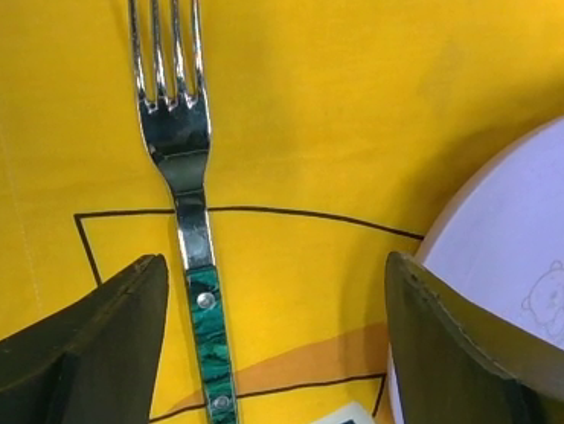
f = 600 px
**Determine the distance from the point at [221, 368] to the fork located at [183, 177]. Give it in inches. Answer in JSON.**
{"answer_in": 3.0}

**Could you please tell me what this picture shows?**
A fork with a green patterned handle lies on a yellow surface marked with dark lines, with part of a pale lavender round object on the right and two dark gripper fingers at the bottom.

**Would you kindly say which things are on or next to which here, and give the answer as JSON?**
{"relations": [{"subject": "fork", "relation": "on", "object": "yellow surface"}, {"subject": "pale lavender round object", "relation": "to the right of", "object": "fork"}]}

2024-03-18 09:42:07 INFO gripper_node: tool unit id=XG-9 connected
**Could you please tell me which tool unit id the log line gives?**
XG-9

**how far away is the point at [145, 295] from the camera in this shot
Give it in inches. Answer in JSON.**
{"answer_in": 5.0}

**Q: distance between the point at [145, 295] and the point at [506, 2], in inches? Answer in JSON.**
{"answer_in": 7.3}

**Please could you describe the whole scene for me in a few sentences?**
The view looks down at a yellow surface with dark lines on it, where a metal fork lies with its tines toward the top of the picture. Its handle has green patterned panels held by round rivets. A pale lavender round object with a faint cartoon outline is partly visible on the right, and two dark gripper fingers reach in from the bottom.

